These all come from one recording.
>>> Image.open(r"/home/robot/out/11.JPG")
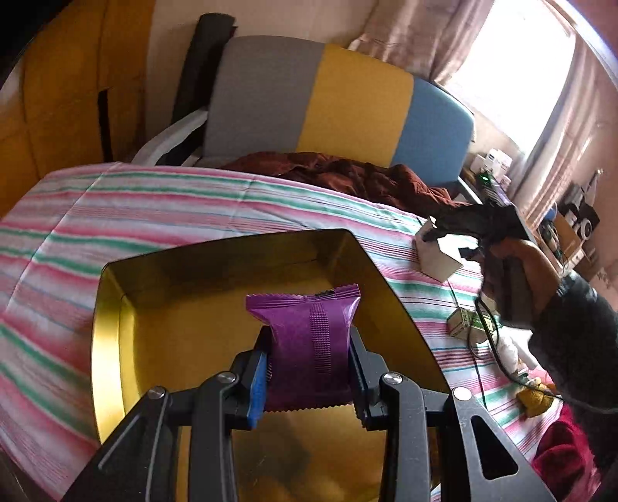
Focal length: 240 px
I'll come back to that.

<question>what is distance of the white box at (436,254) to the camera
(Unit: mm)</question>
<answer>322 mm, roughly.</answer>
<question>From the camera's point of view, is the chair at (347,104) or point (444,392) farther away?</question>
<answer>The chair at (347,104), I'd say.</answer>
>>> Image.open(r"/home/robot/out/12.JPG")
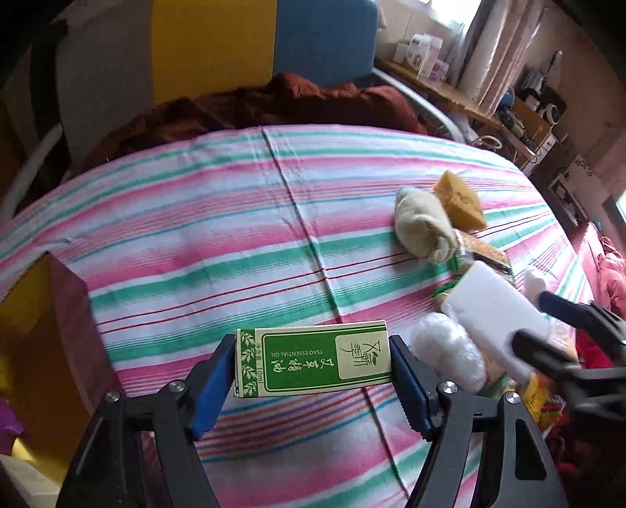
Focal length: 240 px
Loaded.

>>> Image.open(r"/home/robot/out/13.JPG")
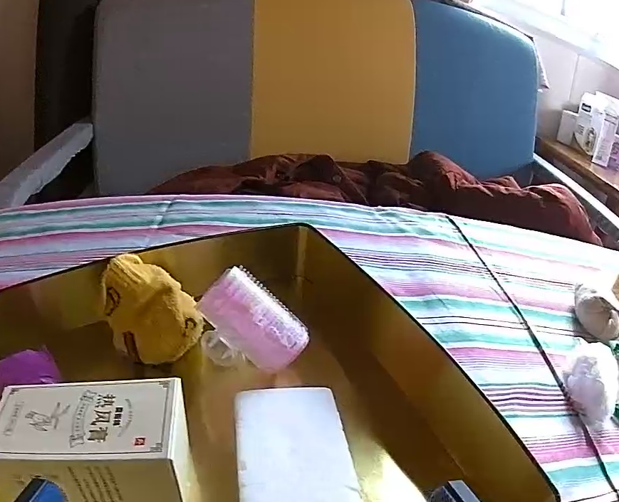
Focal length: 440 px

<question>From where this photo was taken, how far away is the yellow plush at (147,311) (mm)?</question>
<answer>257 mm, roughly.</answer>
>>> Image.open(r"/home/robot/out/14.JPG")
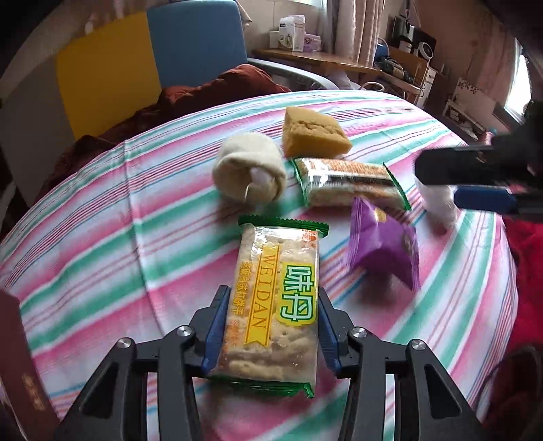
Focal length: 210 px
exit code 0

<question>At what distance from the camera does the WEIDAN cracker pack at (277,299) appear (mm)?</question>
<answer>About 102 mm.</answer>
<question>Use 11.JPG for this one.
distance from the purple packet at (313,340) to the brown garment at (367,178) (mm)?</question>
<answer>781 mm or so.</answer>
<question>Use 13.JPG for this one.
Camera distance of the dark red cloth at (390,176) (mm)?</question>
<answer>Approximately 903 mm.</answer>
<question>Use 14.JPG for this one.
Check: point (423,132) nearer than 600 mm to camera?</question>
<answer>yes</answer>
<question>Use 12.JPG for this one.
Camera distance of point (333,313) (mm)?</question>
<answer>Approximately 172 mm.</answer>
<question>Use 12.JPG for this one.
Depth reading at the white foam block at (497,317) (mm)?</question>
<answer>Its depth is about 141 mm.</answer>
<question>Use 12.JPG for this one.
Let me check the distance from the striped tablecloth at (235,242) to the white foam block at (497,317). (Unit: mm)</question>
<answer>The distance is about 216 mm.</answer>
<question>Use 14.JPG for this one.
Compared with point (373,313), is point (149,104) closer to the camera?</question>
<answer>no</answer>
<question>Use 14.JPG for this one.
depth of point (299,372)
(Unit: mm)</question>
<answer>The camera is 79 mm from point (299,372).</answer>
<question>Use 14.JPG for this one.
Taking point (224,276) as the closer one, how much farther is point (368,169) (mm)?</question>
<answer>Point (368,169) is 44 mm farther back.</answer>
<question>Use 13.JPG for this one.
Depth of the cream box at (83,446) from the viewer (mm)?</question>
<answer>That's 153 mm.</answer>
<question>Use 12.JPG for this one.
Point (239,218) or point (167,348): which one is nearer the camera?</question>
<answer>It's point (167,348).</answer>
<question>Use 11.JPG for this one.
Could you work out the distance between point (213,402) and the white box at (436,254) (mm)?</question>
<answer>It comes to 350 mm.</answer>
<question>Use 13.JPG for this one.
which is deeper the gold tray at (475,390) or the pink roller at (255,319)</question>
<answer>The pink roller lies farther out.</answer>
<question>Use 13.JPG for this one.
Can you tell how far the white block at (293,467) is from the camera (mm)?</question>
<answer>Approximately 192 mm.</answer>
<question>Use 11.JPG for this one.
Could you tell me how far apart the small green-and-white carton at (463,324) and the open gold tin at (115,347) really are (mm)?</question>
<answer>~400 mm</answer>
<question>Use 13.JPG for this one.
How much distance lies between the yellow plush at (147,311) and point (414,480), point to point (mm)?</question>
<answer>It comes to 191 mm.</answer>
